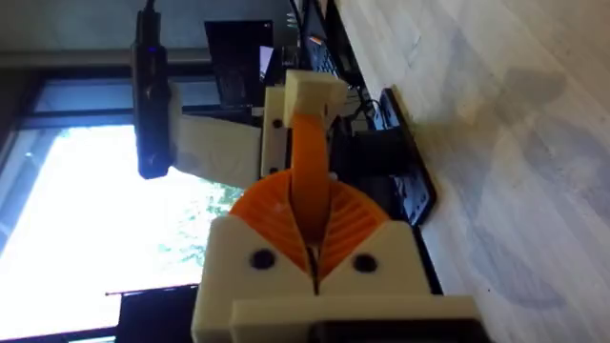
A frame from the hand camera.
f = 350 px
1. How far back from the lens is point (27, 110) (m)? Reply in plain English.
Seen from the camera, point (27, 110) lies at a depth of 2.732 metres.
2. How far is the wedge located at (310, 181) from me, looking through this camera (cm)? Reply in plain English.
From the viewpoint of this photo, the wedge located at (310, 181) is 17.4 centimetres away.
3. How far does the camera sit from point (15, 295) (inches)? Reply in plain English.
The range from the camera to point (15, 295) is 81.8 inches.
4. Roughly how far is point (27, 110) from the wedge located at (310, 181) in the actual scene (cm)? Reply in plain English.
A string stretched from point (27, 110) to the wedge located at (310, 181) would measure 341.1 centimetres.
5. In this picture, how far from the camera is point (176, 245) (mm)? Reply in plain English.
The range from the camera to point (176, 245) is 2389 millimetres.
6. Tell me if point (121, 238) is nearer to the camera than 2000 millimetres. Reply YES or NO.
NO.
